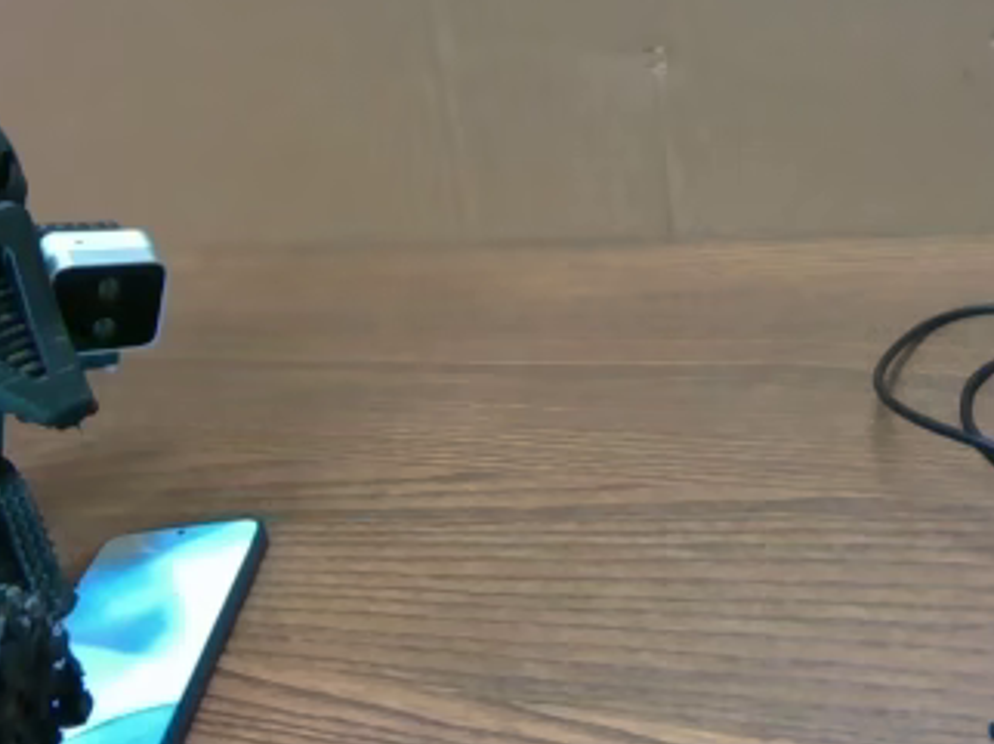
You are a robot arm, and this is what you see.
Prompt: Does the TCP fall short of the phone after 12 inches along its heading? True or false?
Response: False.

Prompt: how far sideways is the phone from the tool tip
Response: Left by 6.3 inches.

